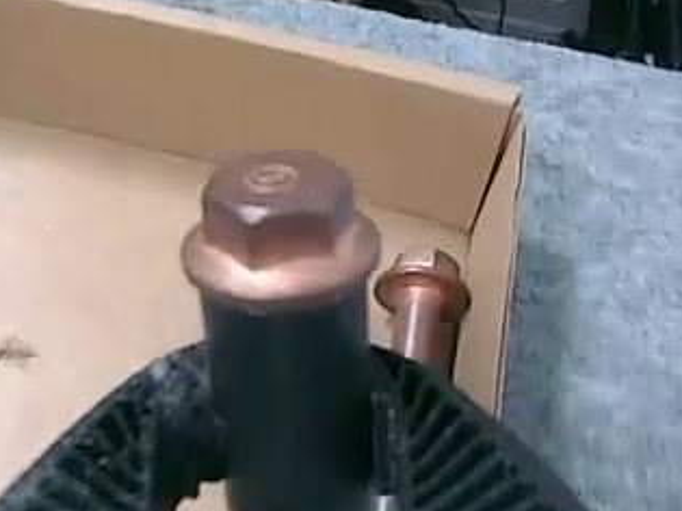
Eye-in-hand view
Prompt: Checking: how far is pixel x=624, y=198 from my camera right now? A rough figure will do. Say it as you would aloud.
Response: twenty-five centimetres

Prompt: Checking: how far is pixel x=178, y=122 from my camera right now? A rough figure will do. Say it as you would aloud.
Response: twenty-three centimetres

Prompt: Checking: how far is pixel x=57, y=468 from my camera right now? A rough figure will do. Say it as you would aloud.
Response: ten centimetres

Prompt: Checking: how far is pixel x=635, y=388 from my camera right now? A rough figure will do. Say it as you would aloud.
Response: twenty-two centimetres

Prompt: Checking: how far is pixel x=680, y=44 from my camera right now? A rough figure will do. Say it as you would aloud.
Response: one hundred seventeen centimetres

Prompt: Checking: how far is pixel x=208, y=427 from my camera right now? A rough figure will do. Say it as you would aloud.
Response: twelve centimetres

